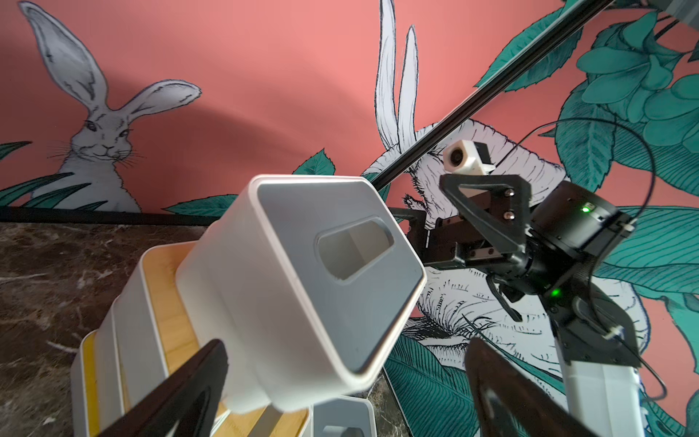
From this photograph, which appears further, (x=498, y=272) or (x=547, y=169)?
(x=547, y=169)

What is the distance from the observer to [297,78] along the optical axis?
41.9 centimetres

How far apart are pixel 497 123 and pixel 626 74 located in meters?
0.23

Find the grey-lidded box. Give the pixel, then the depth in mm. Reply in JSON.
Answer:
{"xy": [303, 272], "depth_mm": 133}

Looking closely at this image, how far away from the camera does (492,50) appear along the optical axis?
56.2 cm

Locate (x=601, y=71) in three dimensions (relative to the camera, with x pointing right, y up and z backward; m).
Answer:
(0.565, 0.286, -0.533)

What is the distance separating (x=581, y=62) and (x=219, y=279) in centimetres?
81.8

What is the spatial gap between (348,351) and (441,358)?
0.71 meters

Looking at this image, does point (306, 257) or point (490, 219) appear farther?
point (490, 219)

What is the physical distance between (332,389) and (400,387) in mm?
785

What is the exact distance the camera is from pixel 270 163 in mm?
558

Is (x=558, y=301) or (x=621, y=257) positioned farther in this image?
(x=621, y=257)

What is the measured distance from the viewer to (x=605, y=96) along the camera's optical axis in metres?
0.53

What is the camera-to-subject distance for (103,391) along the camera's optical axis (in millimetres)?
241

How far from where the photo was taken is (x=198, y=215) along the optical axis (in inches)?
22.73

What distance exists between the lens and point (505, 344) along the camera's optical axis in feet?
1.99

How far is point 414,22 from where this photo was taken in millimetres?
428

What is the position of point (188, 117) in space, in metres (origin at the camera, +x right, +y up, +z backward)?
(-0.249, 0.142, -0.395)
